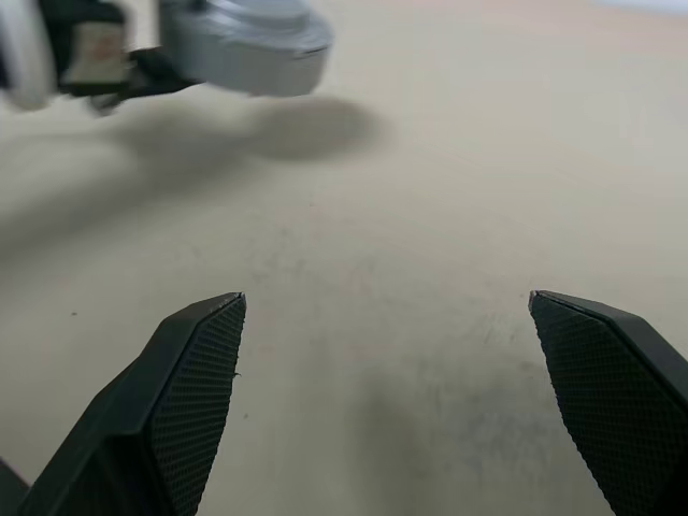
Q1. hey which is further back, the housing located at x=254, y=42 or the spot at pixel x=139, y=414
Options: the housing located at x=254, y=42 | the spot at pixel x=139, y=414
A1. the housing located at x=254, y=42

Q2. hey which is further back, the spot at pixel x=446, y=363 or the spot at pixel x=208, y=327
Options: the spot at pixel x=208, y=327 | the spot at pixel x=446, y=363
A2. the spot at pixel x=446, y=363

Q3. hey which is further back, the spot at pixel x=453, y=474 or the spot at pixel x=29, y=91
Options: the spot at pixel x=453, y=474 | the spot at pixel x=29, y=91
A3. the spot at pixel x=29, y=91

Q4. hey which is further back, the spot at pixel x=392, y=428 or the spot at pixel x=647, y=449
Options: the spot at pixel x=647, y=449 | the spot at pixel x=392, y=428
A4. the spot at pixel x=392, y=428

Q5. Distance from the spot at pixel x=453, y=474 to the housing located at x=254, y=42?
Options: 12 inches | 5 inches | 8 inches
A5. 8 inches

